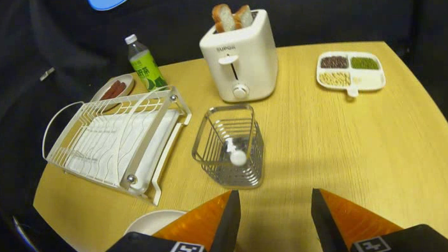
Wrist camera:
Query: Camera-wise, the point at (291, 158) or the point at (135, 74), which is closer?
A. the point at (135, 74) B. the point at (291, 158)
Result: B
Query: Please identify which of the point at (289, 49) and the point at (418, 110) is nearest the camera.
A. the point at (289, 49) B. the point at (418, 110)
Result: B
Query: Where along the depth axis is the point at (406, 90), counting from the camera?
A. 30 cm B. 14 cm
Result: A
Query: Say the depth of the point at (412, 15).
A. 41 cm B. 64 cm
Result: A
